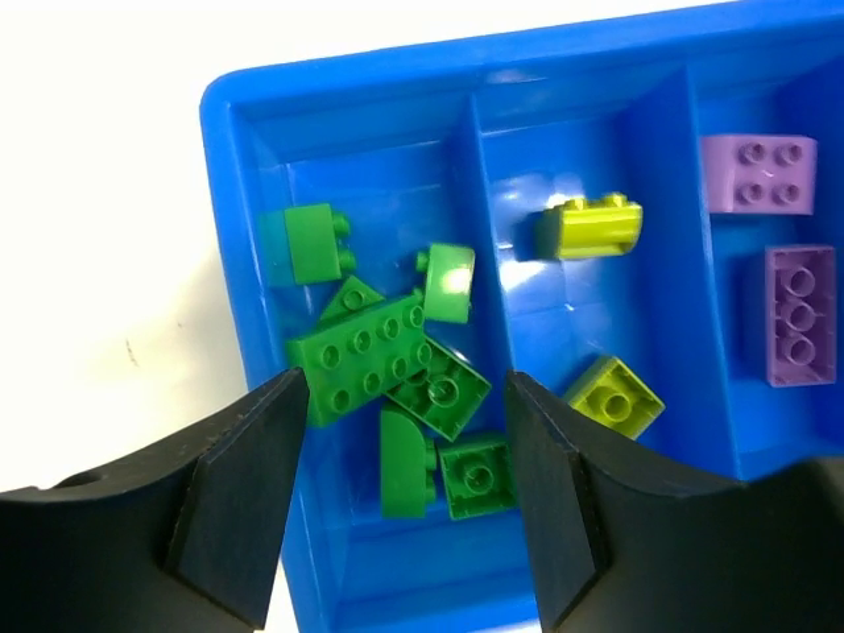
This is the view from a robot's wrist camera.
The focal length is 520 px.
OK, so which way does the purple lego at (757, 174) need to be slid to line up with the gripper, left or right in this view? left
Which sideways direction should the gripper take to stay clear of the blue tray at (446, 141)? left
